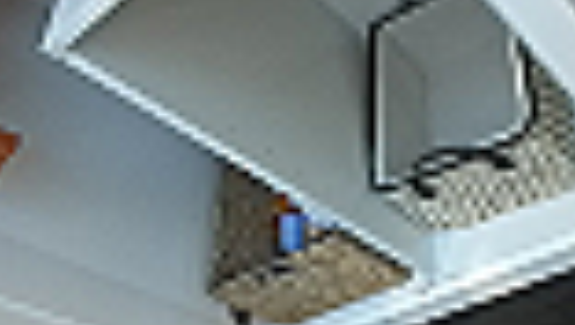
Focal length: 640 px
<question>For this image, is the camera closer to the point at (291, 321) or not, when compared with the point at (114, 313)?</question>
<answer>no</answer>
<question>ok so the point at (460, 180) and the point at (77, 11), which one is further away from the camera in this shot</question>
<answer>the point at (460, 180)</answer>
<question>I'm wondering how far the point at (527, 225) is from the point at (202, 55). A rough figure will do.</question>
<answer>56 cm</answer>
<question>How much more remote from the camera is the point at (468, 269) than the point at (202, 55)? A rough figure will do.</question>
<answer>20 cm</answer>
